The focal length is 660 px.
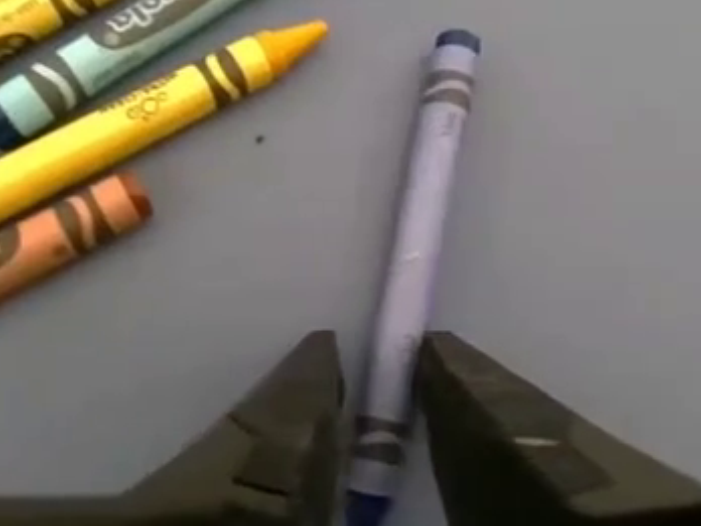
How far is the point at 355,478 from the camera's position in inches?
3.99

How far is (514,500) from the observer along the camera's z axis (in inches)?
2.82

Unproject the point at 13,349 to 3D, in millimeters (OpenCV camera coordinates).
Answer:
(-52, 13, 98)

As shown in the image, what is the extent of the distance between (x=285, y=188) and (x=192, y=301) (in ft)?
0.080

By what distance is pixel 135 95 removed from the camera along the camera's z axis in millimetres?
103

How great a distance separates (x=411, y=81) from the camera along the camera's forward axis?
0.119 meters

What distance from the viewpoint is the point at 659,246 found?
12.4 centimetres

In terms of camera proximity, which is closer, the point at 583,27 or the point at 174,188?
the point at 174,188

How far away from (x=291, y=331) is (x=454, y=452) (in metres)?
0.032

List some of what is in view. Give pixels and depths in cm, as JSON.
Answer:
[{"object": "single blue-violet crayon", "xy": [415, 218], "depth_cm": 11.0}]

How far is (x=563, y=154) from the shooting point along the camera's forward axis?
0.123 metres

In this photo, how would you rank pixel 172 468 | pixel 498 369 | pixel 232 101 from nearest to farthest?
pixel 172 468, pixel 498 369, pixel 232 101

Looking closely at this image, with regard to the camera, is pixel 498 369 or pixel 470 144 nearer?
pixel 498 369

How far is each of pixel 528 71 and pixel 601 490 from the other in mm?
87

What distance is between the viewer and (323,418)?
76 mm

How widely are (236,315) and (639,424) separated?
73mm

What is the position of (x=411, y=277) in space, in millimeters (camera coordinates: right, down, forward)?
(10, 2, 108)

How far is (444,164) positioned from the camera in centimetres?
11.2
